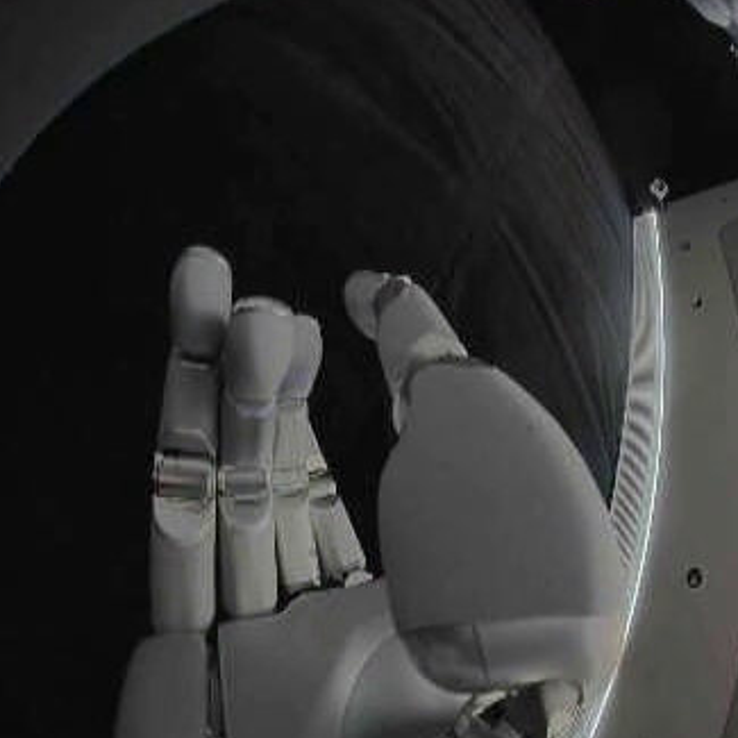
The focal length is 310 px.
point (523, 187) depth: 116 centimeters
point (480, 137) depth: 103 centimeters
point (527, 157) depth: 121 centimeters
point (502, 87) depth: 116 centimeters
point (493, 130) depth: 108 centimeters
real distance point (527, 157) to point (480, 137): 36 centimeters
